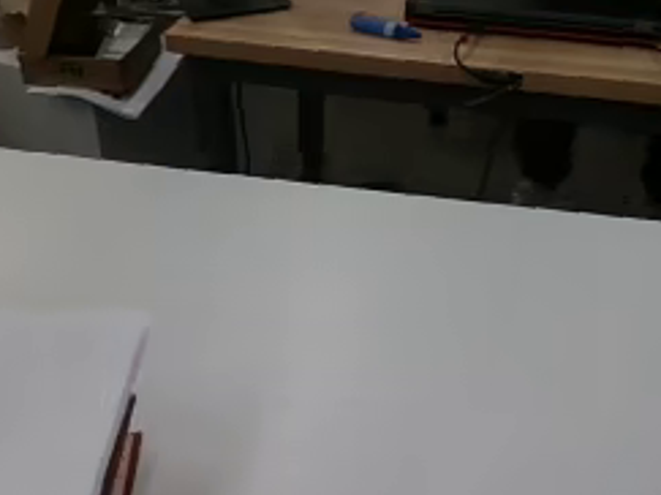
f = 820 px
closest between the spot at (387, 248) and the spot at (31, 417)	the spot at (31, 417)
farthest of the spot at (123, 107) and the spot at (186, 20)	the spot at (123, 107)
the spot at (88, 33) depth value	1.51m
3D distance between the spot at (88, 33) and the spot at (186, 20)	0.38m
